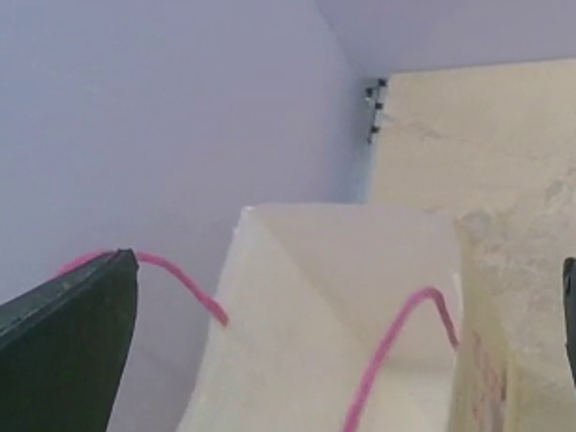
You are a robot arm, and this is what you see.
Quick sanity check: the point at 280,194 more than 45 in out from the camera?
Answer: no
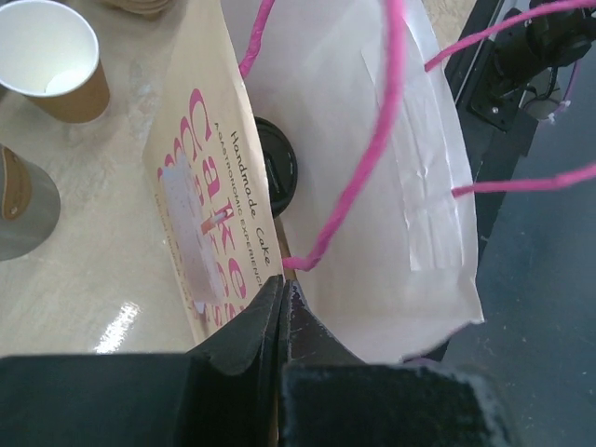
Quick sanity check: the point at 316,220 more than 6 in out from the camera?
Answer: yes
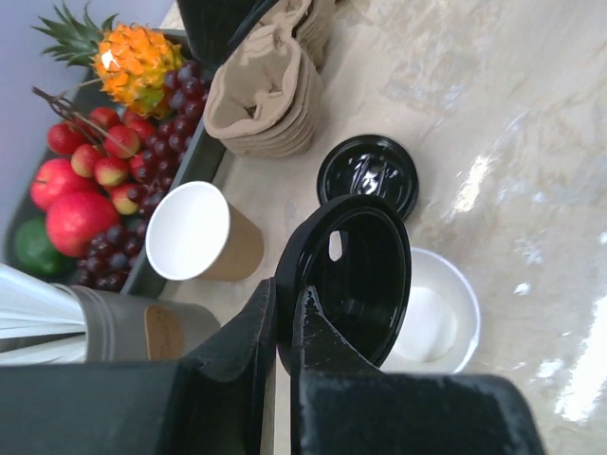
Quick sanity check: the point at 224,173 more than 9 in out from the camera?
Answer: yes
